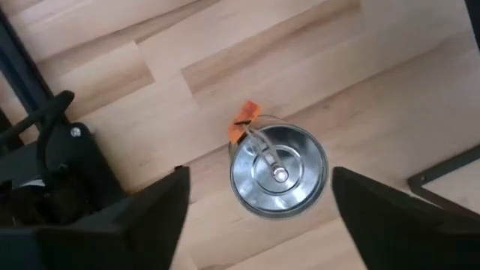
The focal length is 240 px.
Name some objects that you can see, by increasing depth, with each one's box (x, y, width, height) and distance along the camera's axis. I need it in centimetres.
silver metal pot: [229, 116, 99, 103]; 18.2 cm
black metal bracket: [407, 145, 73, 76]; 28.5 cm

